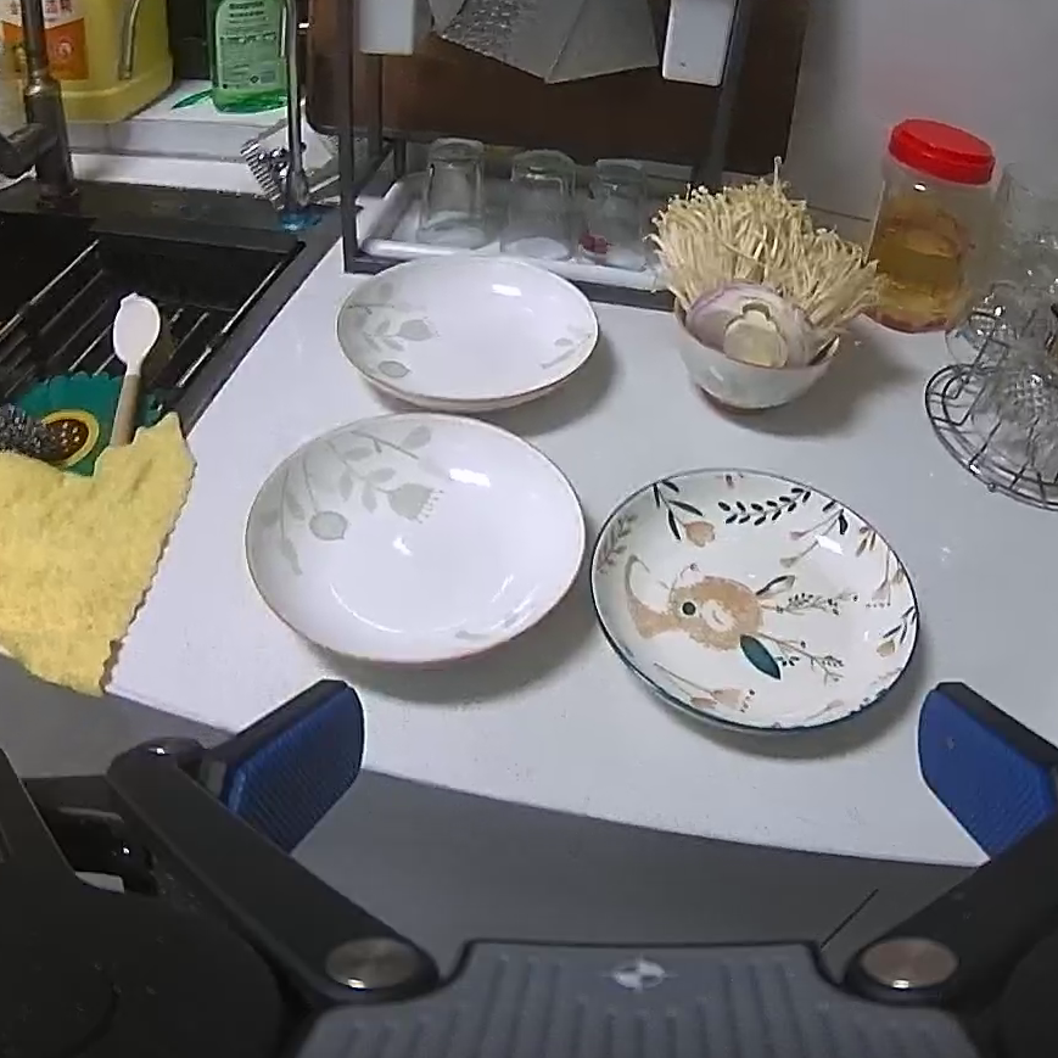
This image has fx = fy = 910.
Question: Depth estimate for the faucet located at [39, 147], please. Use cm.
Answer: 70.6 centimetres

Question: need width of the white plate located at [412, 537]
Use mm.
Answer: 186 millimetres

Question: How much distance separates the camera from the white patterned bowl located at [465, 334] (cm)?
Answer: 66.3 centimetres

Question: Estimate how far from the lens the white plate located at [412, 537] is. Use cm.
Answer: 51.5 centimetres

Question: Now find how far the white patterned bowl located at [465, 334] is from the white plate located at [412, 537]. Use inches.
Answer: 8.1 inches

